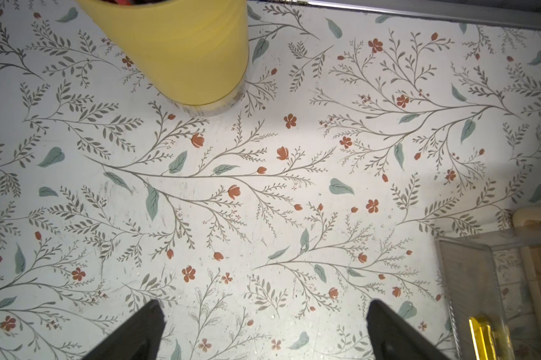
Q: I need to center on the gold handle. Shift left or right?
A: right
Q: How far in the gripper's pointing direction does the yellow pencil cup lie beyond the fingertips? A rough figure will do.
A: about 4 inches
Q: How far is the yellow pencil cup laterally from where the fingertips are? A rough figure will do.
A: left 2 inches
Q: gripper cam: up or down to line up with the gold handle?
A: down
